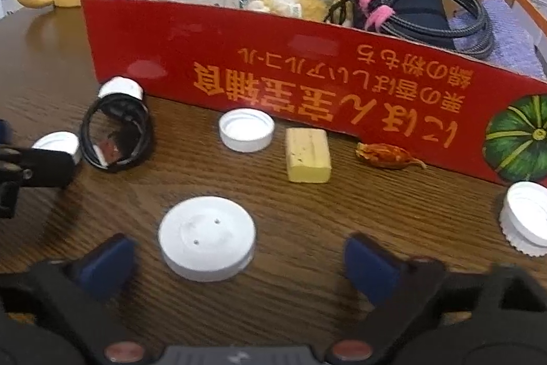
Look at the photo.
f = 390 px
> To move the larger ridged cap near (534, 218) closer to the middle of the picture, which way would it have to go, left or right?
left
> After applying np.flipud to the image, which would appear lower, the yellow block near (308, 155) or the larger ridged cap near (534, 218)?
the yellow block
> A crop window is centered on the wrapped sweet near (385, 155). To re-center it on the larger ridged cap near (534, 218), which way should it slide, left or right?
right
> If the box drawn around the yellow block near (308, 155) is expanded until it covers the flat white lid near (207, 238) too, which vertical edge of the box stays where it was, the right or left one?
right
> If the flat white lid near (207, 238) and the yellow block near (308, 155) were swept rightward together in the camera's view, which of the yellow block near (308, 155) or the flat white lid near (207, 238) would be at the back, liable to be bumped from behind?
the flat white lid
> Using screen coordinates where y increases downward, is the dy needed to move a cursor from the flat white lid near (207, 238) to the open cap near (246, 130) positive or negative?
negative
